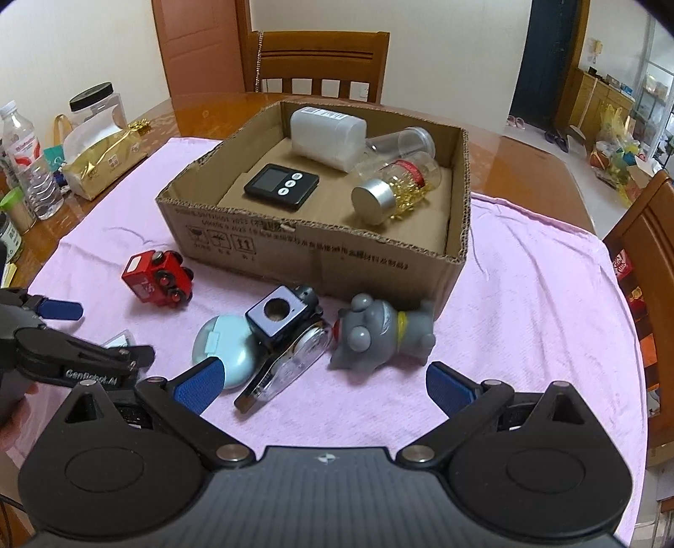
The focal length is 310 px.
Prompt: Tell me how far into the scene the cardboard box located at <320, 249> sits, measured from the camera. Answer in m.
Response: Approx. 0.213 metres.

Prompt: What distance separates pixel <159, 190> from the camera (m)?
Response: Approx. 0.364 metres.

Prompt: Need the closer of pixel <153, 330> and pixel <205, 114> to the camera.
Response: Pixel <153, 330>.

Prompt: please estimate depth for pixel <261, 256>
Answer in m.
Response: Approx. 0.244 metres.

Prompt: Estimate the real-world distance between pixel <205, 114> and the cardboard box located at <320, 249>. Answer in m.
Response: Approx. 0.509 metres.

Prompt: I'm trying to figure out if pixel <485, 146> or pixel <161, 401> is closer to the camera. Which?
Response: Pixel <161, 401>.

